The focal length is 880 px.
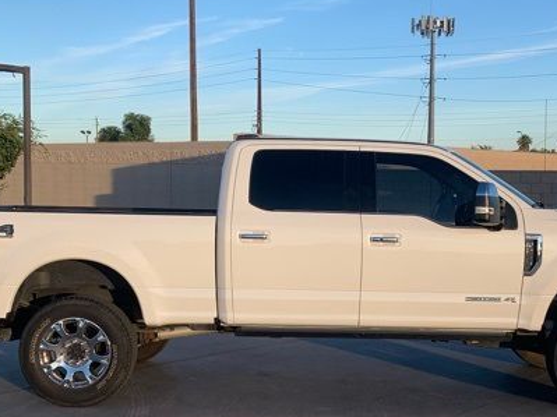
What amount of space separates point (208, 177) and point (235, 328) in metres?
17.4

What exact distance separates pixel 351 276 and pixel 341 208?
56cm

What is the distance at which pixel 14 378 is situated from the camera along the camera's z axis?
27.0 ft

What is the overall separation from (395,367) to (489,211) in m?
2.68

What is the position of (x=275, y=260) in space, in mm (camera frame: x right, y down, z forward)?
(-21, 410, 7001)

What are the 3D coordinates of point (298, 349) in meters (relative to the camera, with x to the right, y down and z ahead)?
(0.22, 1.56, 9.75)

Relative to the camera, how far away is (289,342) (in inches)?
401

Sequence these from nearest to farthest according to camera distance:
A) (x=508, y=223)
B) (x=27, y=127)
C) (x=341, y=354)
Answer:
1. (x=508, y=223)
2. (x=341, y=354)
3. (x=27, y=127)

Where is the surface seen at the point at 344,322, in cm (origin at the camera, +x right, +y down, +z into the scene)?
(53, 92, 704)

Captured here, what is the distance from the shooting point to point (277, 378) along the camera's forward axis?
8.27 m

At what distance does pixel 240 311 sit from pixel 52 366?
159 cm

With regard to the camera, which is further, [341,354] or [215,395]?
[341,354]

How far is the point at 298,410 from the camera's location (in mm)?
7108

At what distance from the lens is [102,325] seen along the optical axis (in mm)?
7125

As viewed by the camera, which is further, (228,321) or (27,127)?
(27,127)

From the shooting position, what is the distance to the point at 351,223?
22.9ft

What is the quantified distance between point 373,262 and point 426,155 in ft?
3.35

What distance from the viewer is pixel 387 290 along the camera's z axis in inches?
274

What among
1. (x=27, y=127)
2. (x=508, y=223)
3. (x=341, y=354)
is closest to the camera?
(x=508, y=223)

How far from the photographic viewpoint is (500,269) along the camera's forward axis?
691 centimetres

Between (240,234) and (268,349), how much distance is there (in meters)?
3.04

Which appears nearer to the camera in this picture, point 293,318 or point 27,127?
point 293,318

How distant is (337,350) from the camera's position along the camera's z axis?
9.68m
